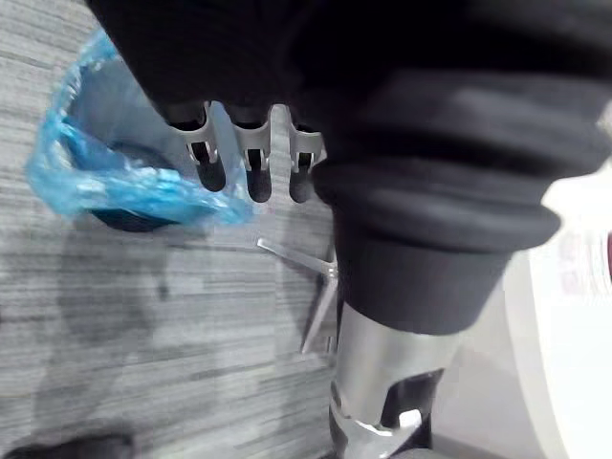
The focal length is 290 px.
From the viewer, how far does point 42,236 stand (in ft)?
1.508

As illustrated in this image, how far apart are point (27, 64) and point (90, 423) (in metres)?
0.597

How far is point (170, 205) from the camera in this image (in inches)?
12.19

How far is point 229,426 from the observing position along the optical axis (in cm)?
62.8

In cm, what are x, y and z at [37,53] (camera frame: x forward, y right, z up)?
(46.1, -45.0, 30.7)

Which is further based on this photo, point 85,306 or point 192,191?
point 85,306

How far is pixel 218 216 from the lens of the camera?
34.3cm

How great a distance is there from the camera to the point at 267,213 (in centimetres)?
71.4

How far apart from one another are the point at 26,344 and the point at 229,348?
13.12 inches

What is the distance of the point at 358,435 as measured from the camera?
9.3 centimetres

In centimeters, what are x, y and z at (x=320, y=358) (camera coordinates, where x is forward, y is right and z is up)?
(79.2, 2.2, -32.5)

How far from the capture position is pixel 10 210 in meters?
0.437

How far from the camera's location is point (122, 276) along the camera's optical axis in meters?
0.525

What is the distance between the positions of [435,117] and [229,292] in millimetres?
648

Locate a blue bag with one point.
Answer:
(91,167)

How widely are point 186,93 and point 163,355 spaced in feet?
1.969

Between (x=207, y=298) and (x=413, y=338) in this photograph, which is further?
(x=207, y=298)

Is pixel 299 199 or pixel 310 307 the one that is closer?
pixel 299 199
